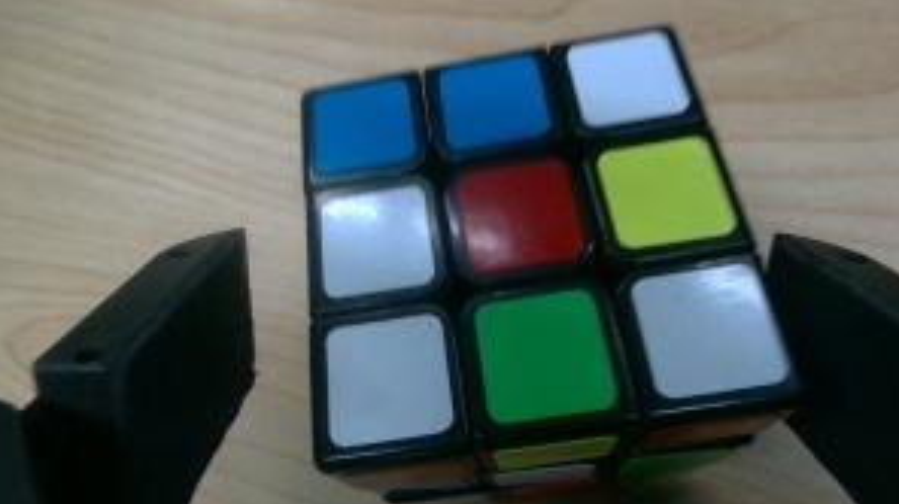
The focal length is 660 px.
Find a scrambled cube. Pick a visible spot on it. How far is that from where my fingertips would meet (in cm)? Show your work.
Where the fingertips would meet: at (488, 277), depth: about 11.2 cm
Scrambled cube: at (539, 271), depth: about 7.1 cm
Ahead = object depth - fingertip depth = 7.1 - 11.2 = -4.1 cm
Right of the fingertips: about 0.2 cm
Down from the fingertips: about -0.3 cm
Total distance = sqrt(ahead^2 + right^2 + down^2) = sqrt((-4.1)^2 + 0.2^2 + (-0.3)^2) = 4.1 cm
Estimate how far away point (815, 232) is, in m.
0.137
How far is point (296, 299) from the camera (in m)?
0.147
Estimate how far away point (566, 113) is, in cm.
7.9
